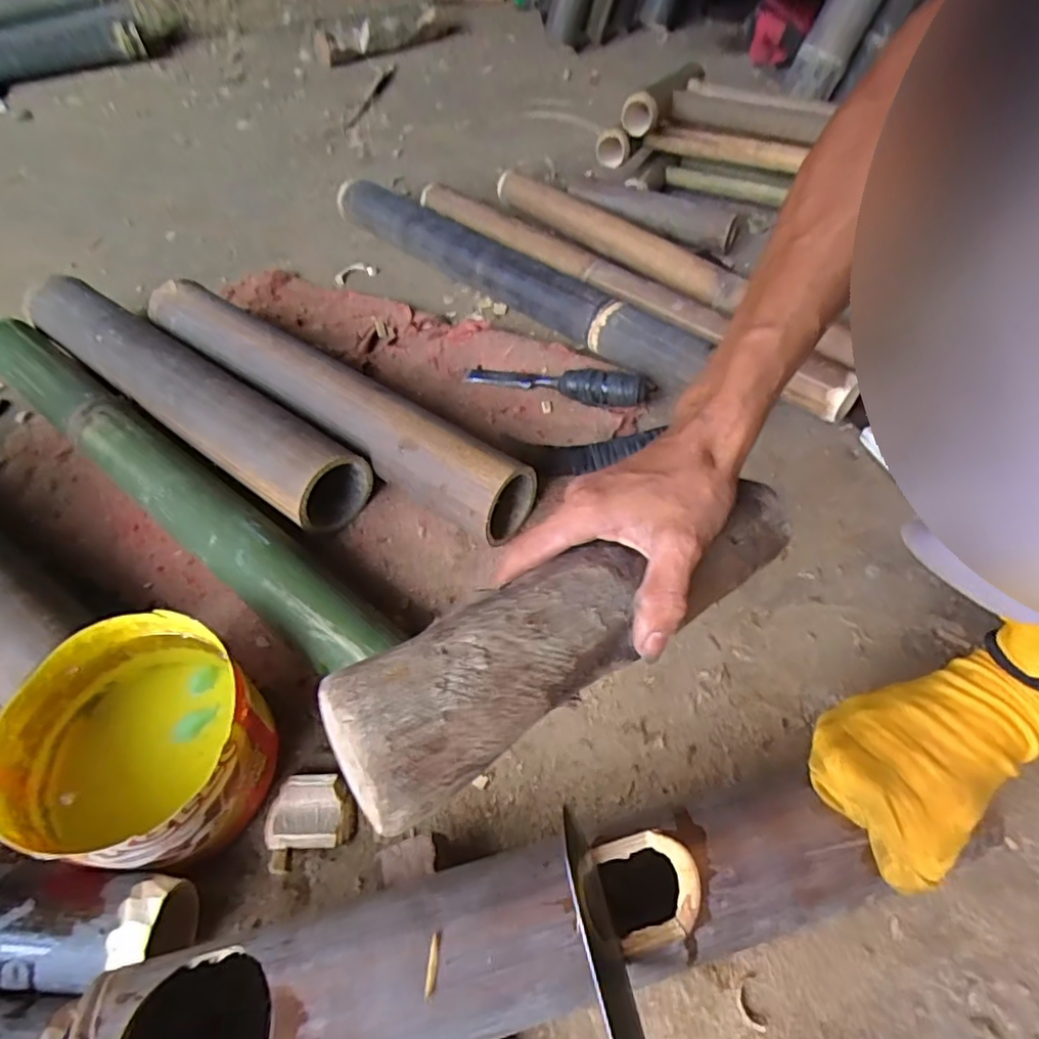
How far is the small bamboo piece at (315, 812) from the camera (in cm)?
44.9
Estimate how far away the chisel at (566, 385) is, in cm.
69.3
